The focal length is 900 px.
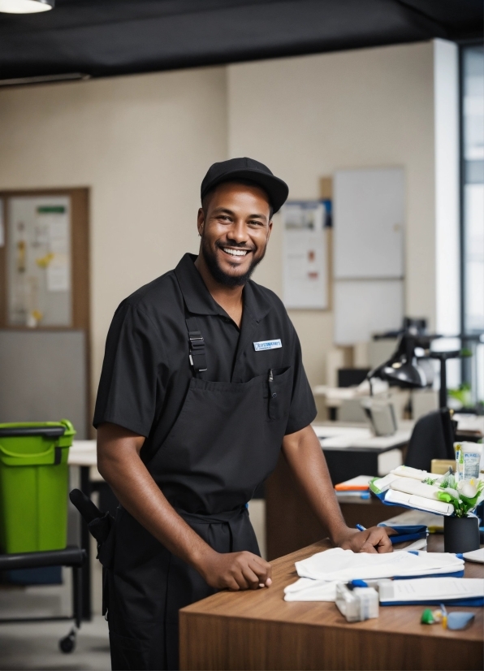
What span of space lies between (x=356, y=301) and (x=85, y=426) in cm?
234

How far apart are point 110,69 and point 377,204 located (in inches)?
89.2

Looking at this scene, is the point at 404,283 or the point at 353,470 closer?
the point at 353,470

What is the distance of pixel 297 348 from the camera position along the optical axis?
223 centimetres

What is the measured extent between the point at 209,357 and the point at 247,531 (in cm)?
41

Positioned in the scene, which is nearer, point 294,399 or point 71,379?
point 294,399

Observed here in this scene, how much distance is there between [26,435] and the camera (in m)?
3.62

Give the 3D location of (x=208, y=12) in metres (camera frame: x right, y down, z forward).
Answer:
(-0.20, -1.95, 5.47)

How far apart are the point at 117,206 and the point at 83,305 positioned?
2.76 ft

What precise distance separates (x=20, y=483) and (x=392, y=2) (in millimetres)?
3595

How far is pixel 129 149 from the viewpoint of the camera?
281 inches

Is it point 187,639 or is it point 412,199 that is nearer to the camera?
point 187,639

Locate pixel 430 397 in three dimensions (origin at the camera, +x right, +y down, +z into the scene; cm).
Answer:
(109, 36, 524)

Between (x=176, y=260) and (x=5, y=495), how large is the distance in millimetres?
3629

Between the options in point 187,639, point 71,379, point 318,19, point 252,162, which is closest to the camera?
point 187,639

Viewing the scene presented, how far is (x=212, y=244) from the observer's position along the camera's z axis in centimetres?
201

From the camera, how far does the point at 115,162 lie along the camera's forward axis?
719 cm

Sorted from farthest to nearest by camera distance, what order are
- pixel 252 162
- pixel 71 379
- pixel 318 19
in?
1. pixel 71 379
2. pixel 318 19
3. pixel 252 162

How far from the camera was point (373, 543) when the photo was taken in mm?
1908

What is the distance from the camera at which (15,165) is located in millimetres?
7453

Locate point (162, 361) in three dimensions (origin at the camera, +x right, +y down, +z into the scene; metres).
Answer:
(-0.17, 0.06, 1.92)

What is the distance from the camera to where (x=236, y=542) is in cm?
200

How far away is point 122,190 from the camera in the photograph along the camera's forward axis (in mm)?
7168
